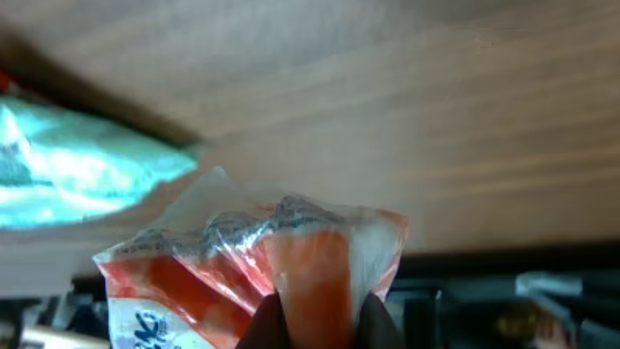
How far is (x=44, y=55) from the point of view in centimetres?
19.7

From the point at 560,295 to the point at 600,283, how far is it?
2.6 cm

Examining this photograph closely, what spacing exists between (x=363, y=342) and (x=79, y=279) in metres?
0.566

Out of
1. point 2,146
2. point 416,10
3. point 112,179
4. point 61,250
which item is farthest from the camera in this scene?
point 61,250

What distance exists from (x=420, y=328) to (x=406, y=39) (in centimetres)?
28.2

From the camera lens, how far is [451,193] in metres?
0.273

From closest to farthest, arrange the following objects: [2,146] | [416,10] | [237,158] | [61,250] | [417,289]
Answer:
[416,10], [2,146], [237,158], [417,289], [61,250]

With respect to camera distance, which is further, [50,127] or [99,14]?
[50,127]

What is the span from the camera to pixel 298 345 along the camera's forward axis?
0.263ft

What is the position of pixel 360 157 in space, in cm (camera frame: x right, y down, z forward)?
(2.5, -0.9, 24.7)

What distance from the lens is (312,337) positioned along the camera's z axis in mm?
80

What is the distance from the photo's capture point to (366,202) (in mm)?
297

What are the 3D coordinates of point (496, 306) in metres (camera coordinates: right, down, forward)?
(0.137, 0.096, 0.372)

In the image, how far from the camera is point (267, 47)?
0.178 meters

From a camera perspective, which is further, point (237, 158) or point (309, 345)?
point (237, 158)

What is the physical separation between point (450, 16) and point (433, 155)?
94mm

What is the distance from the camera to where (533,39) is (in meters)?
0.159

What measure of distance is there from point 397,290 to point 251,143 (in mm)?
194

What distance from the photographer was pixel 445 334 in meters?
0.391

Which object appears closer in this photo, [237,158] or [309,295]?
[309,295]

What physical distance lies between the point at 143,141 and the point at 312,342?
17.7 centimetres

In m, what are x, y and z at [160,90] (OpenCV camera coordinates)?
(-0.063, -0.035, 0.211)

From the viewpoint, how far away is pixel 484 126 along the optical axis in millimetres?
210
